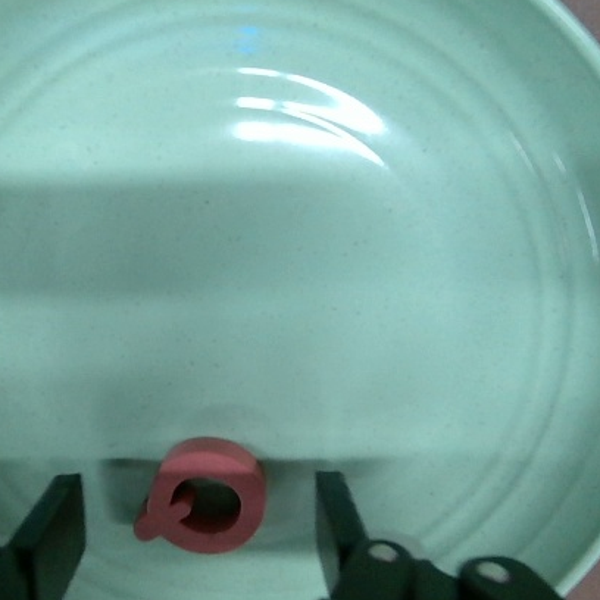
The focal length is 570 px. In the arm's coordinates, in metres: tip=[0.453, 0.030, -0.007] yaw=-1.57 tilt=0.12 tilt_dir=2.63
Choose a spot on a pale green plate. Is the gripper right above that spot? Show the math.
Pale green plate: pixel (315, 199)
Where the gripper would land: (198, 496)
Offset right in the picture ≈ 0.031 m
Offset up in the picture ≈ 0.085 m
Picture right, in the arm's axes = (cos(yaw), sin(yaw)) = (cos(-1.57), sin(-1.57)) = (0.001, -1.000)
Picture up, in the arm's axes = (-sin(yaw), cos(yaw)) = (1.000, 0.001)
Move = offset right × picture right + offset up × picture up = 0.031 × (0.001, -1.000) + 0.085 × (1.000, 0.001) = (0.085, -0.031) m
Target = tip + move = (0.453, 0.030) + (0.085, -0.031) = (0.538, -0.001) m
Length of the move = √(0.085² + (-0.031)²) = 0.090 m
Lined up (within 0.02 m)? 0.090 ≥ 0.02, so no
